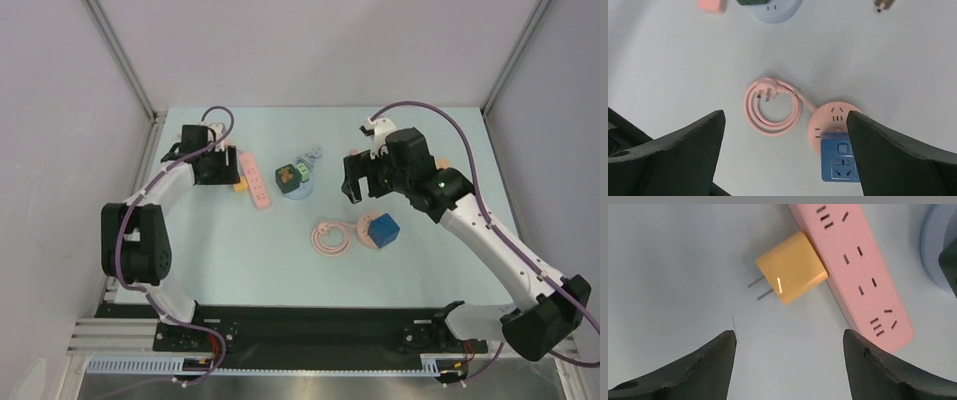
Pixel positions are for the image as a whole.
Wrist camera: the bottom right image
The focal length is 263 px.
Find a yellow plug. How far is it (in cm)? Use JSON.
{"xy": [790, 269], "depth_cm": 19.7}
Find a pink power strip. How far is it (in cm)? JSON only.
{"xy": [849, 244], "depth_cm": 19.8}
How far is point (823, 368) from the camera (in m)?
0.25
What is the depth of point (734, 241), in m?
0.21
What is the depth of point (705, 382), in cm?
10.0
